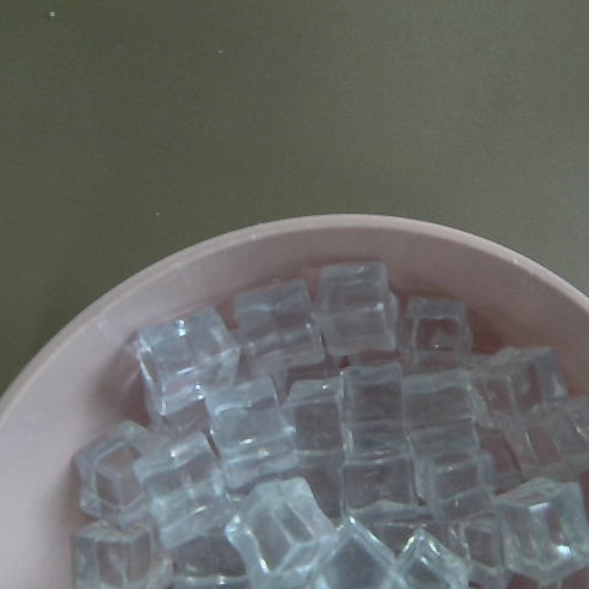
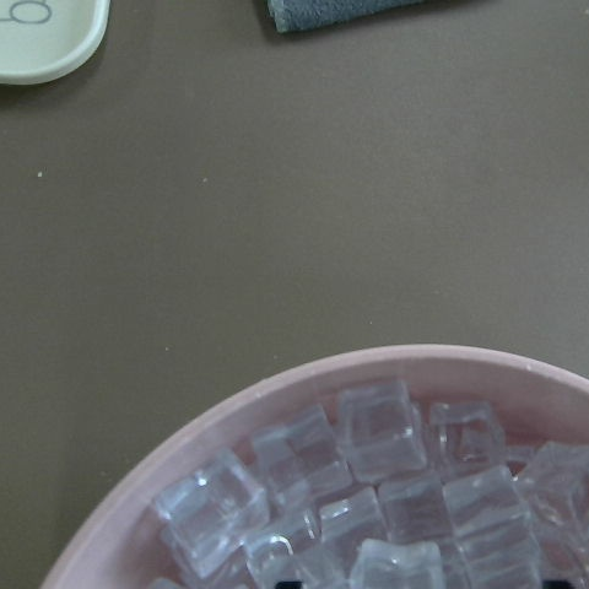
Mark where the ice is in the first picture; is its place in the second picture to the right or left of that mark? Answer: right
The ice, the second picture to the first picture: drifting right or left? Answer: left
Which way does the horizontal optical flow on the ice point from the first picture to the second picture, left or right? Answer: right
